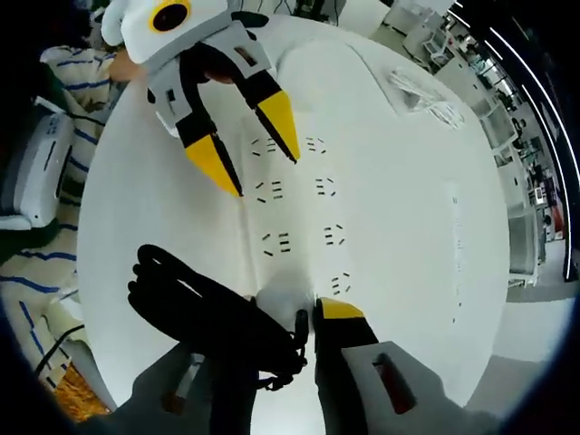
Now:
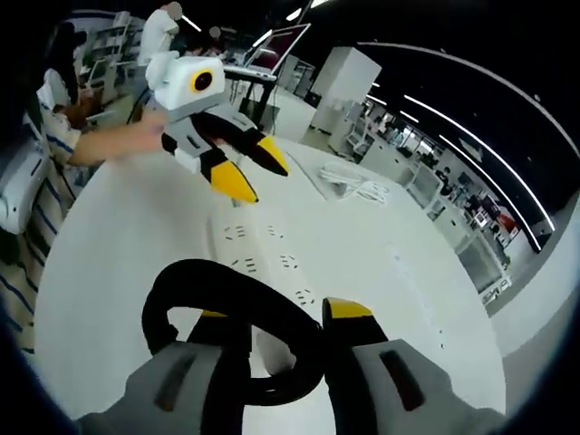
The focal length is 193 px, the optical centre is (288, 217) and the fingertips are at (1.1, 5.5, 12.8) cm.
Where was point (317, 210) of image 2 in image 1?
[379, 122]
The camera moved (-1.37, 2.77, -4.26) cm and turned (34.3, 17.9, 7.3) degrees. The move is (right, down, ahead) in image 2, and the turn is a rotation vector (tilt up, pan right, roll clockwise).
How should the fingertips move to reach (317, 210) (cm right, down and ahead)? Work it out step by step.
Match in image 1: (379, 122)
Lens distortion: too large to triangulate
Depth by eye ≈ 37.2 cm
Right of the camera ≈ 5.7 cm
Down from the camera ≈ -1.2 cm
Offset = (right, down, depth) - fingertips = (5.7, -1.2, 37.2) - (1.1, 5.5, 12.8) = (4.6, -6.7, 24.4) cm
Would closing now pinch that exact spot? no
